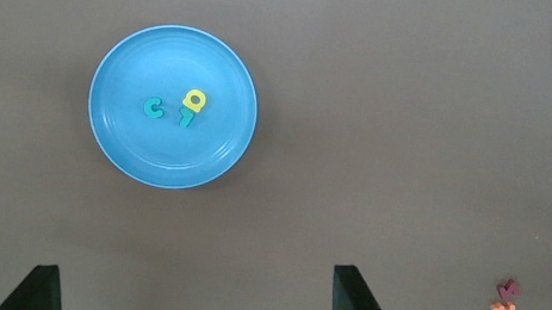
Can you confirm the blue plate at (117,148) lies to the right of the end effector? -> no
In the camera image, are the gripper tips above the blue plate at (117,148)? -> no
